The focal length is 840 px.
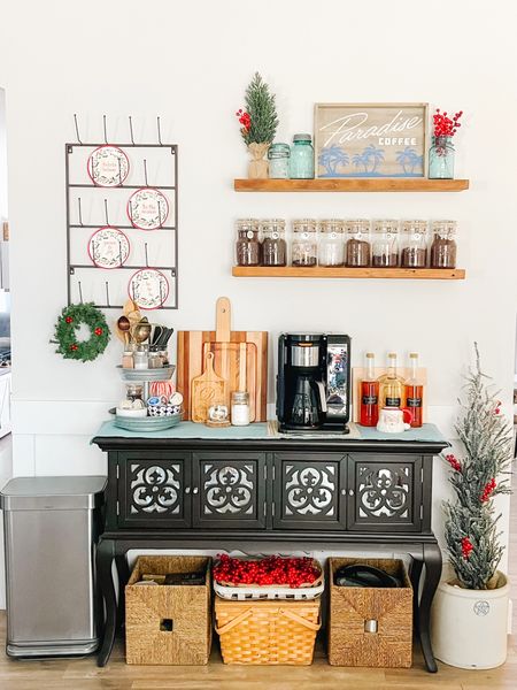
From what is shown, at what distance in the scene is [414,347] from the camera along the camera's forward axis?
3398 millimetres

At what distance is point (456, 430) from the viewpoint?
3352mm

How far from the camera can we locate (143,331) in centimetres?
328

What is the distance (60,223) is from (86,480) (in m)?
1.04

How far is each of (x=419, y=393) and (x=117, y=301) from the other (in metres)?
1.28

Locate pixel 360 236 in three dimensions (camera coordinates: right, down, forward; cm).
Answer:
(40, -43, 329)

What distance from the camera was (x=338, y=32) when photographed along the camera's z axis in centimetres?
330

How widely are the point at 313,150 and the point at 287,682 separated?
6.60 ft

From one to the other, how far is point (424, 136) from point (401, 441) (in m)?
1.20

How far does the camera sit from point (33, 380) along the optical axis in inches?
136

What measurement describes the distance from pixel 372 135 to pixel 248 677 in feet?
6.96

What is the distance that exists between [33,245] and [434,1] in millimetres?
1865

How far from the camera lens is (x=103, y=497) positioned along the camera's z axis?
322cm

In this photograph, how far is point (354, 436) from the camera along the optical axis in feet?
10.1

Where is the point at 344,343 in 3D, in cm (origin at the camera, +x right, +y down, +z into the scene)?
(33, -1, 318)

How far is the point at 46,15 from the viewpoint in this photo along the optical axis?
333 cm

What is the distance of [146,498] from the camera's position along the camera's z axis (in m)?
3.09

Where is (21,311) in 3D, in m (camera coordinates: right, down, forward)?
(-0.97, -0.14, 3.43)
